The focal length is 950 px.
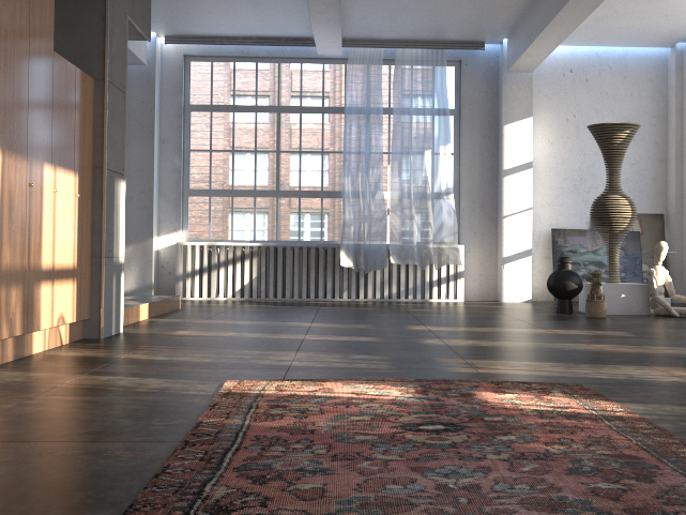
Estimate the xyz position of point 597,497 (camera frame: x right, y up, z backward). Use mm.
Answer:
(701, -659, -2591)

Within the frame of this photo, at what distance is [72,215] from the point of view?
7023 mm

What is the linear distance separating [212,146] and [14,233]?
29.3 ft

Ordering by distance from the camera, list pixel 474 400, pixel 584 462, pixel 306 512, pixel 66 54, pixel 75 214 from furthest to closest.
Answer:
pixel 66 54 → pixel 75 214 → pixel 474 400 → pixel 584 462 → pixel 306 512

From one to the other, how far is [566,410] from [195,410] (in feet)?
5.19

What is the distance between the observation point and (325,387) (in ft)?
15.2

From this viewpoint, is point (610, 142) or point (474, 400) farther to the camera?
point (610, 142)

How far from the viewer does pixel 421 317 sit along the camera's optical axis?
10451 millimetres

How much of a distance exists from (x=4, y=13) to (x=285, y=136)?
358 inches

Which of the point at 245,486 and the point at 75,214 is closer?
the point at 245,486

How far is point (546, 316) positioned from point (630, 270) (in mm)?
4202

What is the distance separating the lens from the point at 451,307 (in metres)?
12.5

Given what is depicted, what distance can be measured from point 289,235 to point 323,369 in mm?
9138

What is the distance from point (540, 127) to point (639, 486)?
12425mm

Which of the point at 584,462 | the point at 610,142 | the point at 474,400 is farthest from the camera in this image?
the point at 610,142

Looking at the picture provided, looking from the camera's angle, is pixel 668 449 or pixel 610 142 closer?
pixel 668 449

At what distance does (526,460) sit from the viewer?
119 inches

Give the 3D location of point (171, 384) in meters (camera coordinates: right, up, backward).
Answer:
(-0.87, -0.65, -4.89)

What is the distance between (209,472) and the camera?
2.89 meters

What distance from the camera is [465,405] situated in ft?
13.5

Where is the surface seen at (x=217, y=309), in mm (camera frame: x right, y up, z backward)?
(-1520, -637, -11665)

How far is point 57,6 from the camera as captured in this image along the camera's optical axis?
298 inches

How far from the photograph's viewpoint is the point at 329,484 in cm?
273
